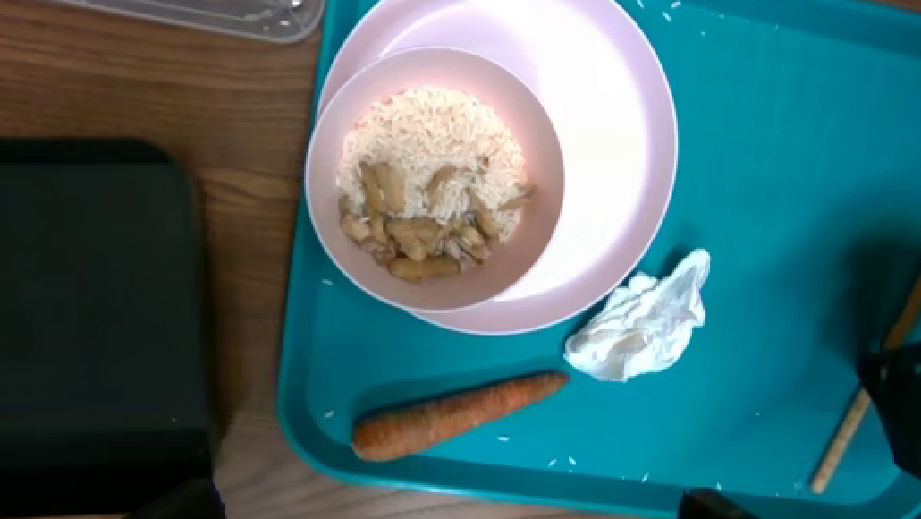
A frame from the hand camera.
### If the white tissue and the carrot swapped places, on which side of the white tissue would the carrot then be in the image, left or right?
Right

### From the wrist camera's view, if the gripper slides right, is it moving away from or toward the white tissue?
Toward

